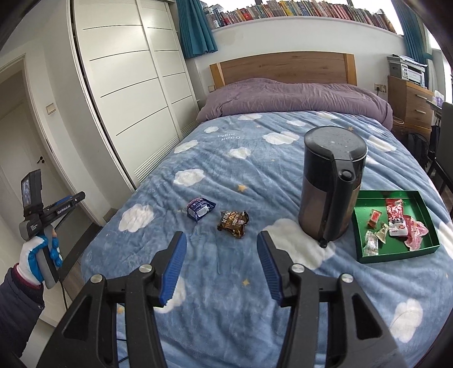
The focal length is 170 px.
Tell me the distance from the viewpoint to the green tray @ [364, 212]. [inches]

Around 14.3 inches.

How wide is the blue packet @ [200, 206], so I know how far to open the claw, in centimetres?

It measures about 8.1 centimetres.

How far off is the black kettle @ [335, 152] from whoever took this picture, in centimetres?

That's 23.4 centimetres.

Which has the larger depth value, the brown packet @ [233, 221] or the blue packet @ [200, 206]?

The blue packet is farther.

